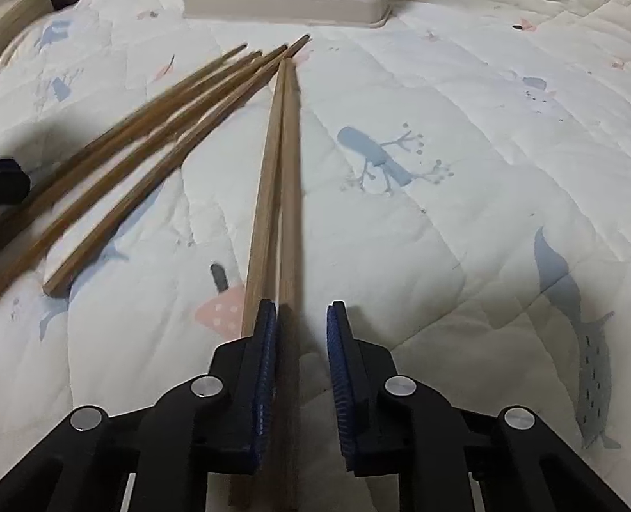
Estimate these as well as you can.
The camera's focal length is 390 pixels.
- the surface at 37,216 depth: 17.0 centimetres
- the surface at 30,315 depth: 13.7 centimetres
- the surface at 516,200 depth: 16.2 centimetres
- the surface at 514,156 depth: 18.0 centimetres
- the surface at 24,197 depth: 16.7 centimetres
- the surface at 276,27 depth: 27.5 centimetres
